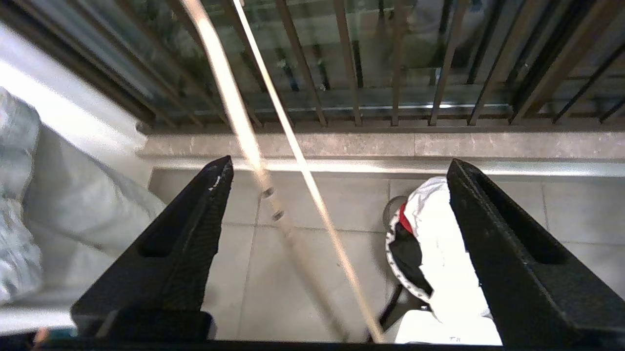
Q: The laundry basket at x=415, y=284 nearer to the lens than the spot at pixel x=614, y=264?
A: Yes.
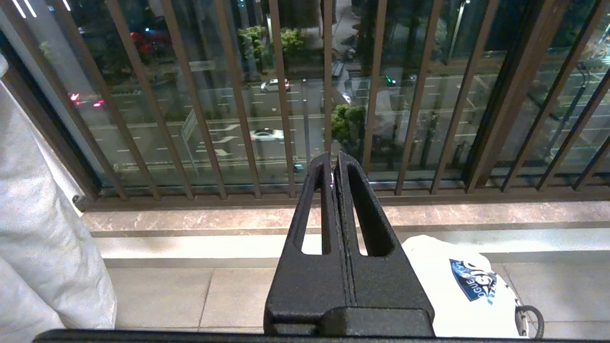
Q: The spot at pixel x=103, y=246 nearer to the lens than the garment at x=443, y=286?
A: No.
